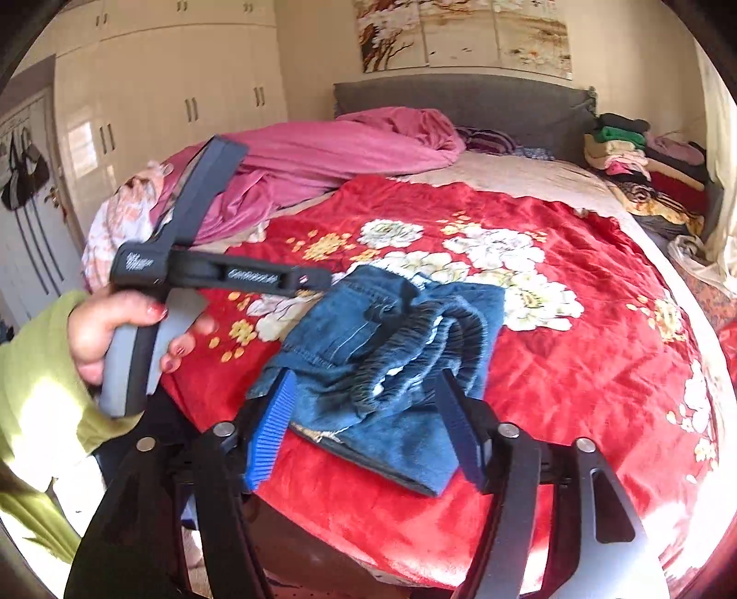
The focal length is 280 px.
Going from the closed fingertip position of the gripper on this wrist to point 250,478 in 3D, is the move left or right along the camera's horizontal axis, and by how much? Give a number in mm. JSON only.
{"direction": "left", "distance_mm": 35}

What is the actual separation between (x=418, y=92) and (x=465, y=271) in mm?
2132

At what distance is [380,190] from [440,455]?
0.714m

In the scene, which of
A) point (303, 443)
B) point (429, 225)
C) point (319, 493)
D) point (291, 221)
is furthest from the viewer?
point (291, 221)

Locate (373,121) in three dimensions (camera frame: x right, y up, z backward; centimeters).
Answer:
(3.6, 82.2, -109.0)

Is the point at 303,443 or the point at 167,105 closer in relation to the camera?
the point at 303,443

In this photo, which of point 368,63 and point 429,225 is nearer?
point 429,225

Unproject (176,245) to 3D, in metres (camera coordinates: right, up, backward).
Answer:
(-0.114, 0.035, -0.141)

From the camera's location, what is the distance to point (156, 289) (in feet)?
0.458

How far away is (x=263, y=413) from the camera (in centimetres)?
8.9

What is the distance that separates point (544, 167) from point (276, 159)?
1.303 meters

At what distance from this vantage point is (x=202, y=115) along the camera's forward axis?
172.6 cm

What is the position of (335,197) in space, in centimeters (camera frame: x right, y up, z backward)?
(-8.2, 28.4, -71.9)

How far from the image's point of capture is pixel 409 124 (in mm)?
1124

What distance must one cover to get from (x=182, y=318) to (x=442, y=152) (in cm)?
120.5

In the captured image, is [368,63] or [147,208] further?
[368,63]

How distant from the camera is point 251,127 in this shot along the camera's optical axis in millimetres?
2224

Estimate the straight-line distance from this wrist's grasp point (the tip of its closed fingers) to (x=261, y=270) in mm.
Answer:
88

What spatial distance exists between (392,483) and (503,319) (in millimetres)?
187

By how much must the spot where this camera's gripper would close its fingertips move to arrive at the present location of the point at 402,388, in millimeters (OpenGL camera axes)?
(26, -26, -71)

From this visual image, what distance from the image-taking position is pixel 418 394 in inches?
8.08

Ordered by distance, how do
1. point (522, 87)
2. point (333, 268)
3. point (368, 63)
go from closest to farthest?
1. point (333, 268)
2. point (522, 87)
3. point (368, 63)

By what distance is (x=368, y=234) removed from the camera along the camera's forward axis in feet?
1.632

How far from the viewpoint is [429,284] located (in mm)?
315

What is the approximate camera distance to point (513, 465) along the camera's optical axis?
0.198 feet

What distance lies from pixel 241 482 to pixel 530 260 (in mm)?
456

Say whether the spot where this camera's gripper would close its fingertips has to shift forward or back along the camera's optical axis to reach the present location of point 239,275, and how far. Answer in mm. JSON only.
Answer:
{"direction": "forward", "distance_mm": 23}
